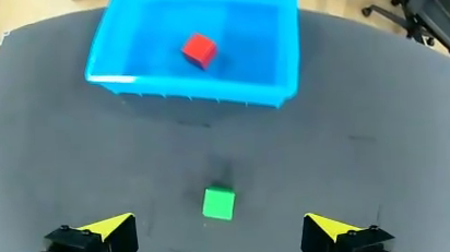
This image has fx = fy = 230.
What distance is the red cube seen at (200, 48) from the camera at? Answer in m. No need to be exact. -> 0.25 m
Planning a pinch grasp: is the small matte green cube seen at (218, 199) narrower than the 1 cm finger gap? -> no
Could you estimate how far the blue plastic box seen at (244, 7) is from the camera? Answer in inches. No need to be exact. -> 11 in
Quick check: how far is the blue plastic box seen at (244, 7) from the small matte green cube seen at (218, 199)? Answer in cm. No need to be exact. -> 25 cm
